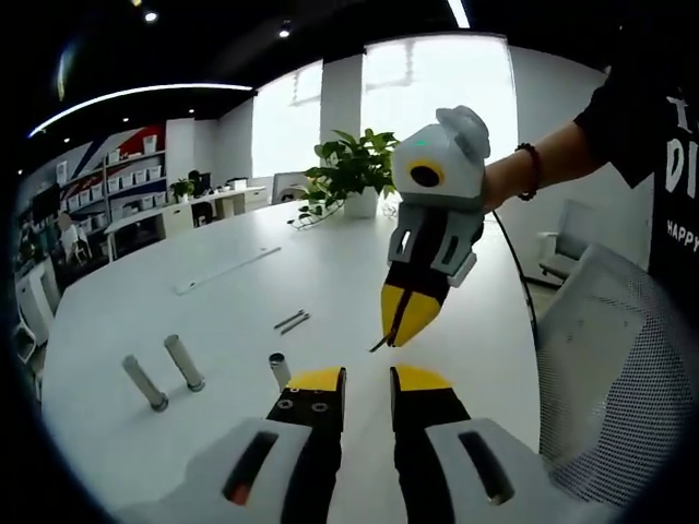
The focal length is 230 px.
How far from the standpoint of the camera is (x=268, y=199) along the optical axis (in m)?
3.22

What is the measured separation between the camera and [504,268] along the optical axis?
1.591 feet

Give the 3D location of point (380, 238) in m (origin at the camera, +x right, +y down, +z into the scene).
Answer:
(0.051, -0.080, 0.664)

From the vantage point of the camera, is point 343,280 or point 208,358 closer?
point 208,358

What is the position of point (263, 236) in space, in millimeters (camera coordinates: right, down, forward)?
(-313, -94, 678)

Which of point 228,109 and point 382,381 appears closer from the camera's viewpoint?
point 382,381

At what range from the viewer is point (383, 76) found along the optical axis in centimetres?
207.5

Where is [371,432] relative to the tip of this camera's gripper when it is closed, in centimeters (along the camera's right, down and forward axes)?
(0.4, 8.5, 4.6)

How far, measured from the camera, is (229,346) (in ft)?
0.81

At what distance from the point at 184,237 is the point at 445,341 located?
942mm

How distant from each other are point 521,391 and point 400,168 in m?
0.26

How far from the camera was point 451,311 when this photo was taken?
0.33m

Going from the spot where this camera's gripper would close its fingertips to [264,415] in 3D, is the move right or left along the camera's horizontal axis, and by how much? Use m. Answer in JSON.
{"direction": "left", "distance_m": 0.095}

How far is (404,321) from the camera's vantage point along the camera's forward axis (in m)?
0.17

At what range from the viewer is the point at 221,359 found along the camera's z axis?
0.22 m

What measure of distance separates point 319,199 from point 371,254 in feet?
1.19

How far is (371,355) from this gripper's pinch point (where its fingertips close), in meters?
0.14

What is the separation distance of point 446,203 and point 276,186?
2122 mm

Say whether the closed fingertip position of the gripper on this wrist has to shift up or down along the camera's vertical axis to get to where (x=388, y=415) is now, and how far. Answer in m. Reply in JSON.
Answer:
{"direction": "down", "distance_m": 0.077}

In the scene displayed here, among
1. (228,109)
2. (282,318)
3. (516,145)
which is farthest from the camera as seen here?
(228,109)

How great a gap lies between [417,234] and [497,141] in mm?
2421

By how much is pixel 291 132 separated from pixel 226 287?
3601 millimetres

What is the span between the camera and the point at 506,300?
352mm

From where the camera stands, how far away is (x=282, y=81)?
2849mm

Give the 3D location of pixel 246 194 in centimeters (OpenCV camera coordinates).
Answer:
(-164.4, -100.5, 284.7)

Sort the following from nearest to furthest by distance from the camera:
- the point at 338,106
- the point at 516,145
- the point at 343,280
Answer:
the point at 343,280
the point at 516,145
the point at 338,106

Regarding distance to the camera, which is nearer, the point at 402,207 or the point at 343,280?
the point at 402,207
